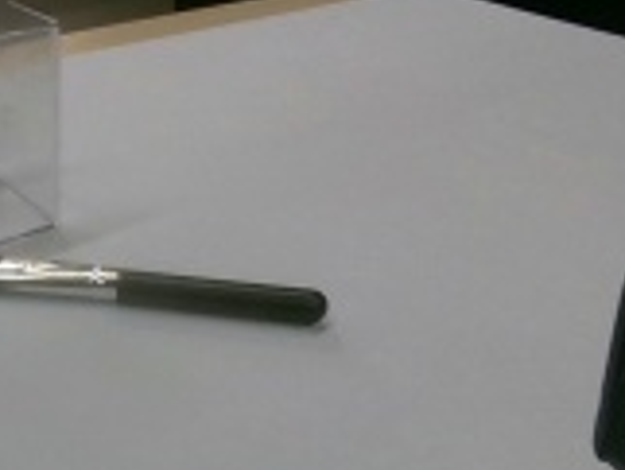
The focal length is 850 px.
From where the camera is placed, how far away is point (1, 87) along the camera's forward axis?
0.949 ft

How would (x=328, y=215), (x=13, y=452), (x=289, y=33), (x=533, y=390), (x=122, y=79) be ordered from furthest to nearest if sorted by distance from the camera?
(x=289, y=33) > (x=122, y=79) > (x=328, y=215) > (x=533, y=390) > (x=13, y=452)

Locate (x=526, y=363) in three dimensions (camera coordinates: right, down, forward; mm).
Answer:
(69, 44, 307)

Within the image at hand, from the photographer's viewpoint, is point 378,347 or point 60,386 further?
point 378,347

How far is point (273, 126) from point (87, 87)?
4.53 inches

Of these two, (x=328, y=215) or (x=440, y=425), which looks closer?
(x=440, y=425)

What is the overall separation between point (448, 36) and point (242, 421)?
0.451 meters

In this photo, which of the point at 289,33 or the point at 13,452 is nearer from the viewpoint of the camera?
the point at 13,452

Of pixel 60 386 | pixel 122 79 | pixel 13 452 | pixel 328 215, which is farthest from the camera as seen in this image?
pixel 122 79

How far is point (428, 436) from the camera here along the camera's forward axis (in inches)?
10.46

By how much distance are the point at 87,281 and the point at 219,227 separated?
7.7 cm

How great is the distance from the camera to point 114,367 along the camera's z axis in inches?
10.58

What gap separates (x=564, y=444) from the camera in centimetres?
27.3

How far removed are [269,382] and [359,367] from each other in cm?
3.3

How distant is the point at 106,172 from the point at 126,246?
2.70 inches

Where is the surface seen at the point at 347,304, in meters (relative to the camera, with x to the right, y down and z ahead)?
(0.011, 0.026, 0.322)

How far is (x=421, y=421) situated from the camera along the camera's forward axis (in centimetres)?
27.1

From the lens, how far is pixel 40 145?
313 mm

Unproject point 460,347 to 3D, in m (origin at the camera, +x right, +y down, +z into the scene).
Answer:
(0.048, 0.039, 0.309)

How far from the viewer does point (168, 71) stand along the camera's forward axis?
1.709 feet

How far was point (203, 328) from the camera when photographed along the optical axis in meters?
0.295

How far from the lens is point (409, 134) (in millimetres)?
477

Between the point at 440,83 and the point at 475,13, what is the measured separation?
179 millimetres
